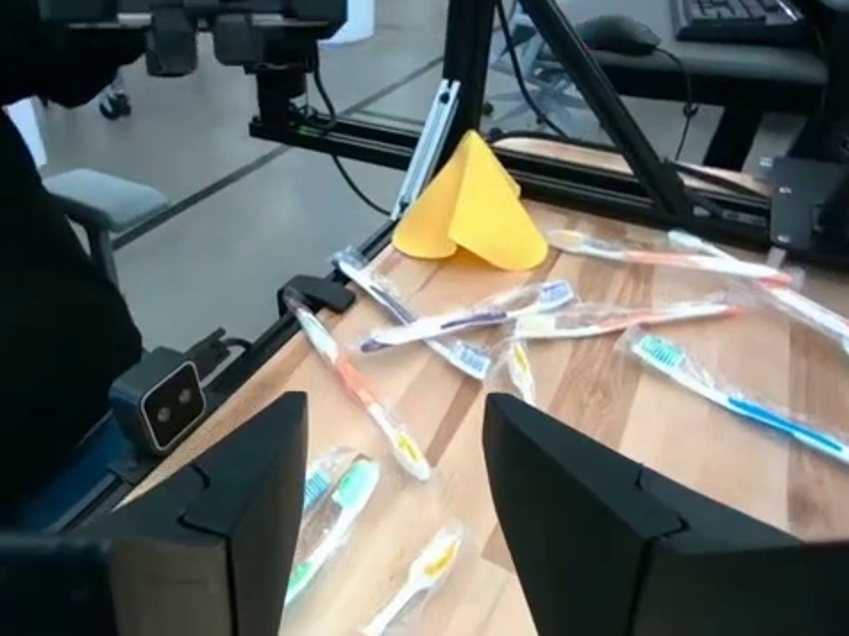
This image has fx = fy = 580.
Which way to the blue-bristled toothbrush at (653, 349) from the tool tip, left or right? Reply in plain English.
From the hand's current position, the blue-bristled toothbrush at (653, 349) is to the right.
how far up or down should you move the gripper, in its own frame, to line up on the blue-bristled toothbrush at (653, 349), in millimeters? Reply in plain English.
The up/down move of the end effector in its own frame that lines it up with the blue-bristled toothbrush at (653, 349) is 110 millimetres down.
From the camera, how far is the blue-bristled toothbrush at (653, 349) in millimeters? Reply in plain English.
The distance between the camera and the blue-bristled toothbrush at (653, 349) comes out to 412 millimetres.
